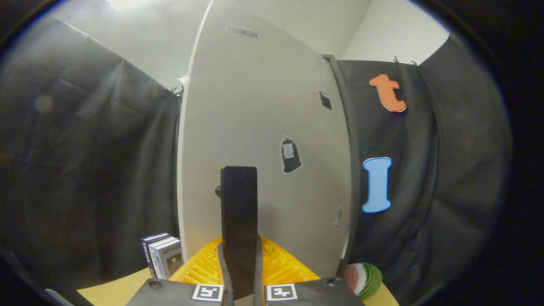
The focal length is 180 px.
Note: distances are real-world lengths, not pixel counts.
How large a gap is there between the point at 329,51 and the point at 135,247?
292.3 centimetres

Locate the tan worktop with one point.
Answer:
(122, 292)

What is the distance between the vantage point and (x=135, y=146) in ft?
2.248

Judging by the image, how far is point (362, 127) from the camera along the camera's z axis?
824mm

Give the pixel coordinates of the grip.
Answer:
(240,245)

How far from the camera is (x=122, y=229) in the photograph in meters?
0.517

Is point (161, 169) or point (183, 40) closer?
point (161, 169)

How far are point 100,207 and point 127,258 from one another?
31.7 centimetres

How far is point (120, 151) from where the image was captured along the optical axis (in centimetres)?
58.9

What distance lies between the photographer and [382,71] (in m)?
0.817

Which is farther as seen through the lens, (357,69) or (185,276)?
(357,69)

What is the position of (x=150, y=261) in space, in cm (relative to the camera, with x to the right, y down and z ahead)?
(-48.1, 50.6, 46.8)

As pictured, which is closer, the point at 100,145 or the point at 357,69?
the point at 100,145

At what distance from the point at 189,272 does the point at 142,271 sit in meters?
0.929

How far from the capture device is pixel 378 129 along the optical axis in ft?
2.608

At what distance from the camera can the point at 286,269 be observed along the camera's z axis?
0.085 metres

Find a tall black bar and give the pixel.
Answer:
(239,218)

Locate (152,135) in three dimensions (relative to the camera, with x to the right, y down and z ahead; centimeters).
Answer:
(-63.7, -12.3, 80.7)

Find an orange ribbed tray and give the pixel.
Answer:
(283, 267)

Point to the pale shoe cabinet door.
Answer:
(264,141)

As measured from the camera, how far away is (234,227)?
11.2 centimetres

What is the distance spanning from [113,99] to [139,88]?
18.7 cm
